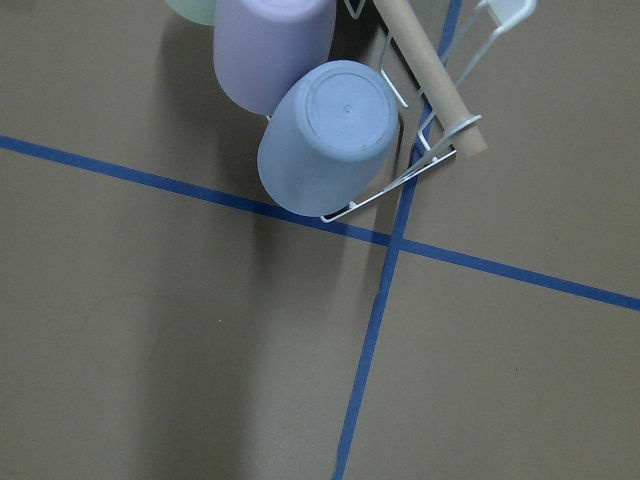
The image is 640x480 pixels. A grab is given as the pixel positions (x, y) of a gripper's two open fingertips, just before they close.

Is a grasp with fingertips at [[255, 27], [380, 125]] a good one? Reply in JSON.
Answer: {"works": false, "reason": "finger_hits_object"}

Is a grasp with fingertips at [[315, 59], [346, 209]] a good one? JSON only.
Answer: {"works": true}

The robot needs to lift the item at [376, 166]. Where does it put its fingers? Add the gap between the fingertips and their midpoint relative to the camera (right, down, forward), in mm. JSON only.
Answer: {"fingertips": [[267, 93], [387, 192]], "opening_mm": 86, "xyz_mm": [4, -53, 254]}

